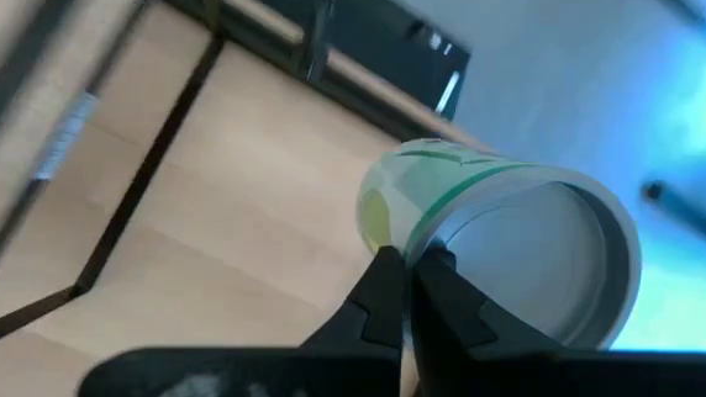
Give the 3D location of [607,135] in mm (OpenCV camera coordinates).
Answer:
(946, -235, 1447)

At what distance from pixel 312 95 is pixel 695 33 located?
1970mm

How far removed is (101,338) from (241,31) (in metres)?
0.242

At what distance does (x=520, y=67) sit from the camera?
4.433 feet

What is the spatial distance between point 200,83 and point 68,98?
8.7cm

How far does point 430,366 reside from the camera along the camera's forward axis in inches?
3.02

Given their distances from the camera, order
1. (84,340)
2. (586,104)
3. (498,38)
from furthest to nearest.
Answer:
(586,104), (498,38), (84,340)

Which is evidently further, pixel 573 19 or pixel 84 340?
pixel 573 19

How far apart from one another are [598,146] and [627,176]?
0.179m

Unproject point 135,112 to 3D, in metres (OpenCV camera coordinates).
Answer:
(-0.156, -0.061, 0.286)

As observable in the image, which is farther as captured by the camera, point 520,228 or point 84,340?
point 84,340

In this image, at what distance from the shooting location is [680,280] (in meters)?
1.518

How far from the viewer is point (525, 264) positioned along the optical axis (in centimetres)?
12.0

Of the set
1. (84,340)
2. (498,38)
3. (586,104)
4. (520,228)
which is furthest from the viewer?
(586,104)

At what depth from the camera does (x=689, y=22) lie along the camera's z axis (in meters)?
1.555

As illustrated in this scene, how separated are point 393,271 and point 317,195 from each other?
233 mm

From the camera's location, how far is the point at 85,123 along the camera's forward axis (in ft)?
0.913

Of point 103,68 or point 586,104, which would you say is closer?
point 103,68

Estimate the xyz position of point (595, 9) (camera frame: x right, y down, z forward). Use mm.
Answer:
(891, -695, 1435)

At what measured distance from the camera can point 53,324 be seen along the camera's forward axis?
0.271 m

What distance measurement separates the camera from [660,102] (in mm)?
1516

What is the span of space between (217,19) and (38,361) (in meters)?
0.269

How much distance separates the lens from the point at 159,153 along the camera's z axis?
0.950ft
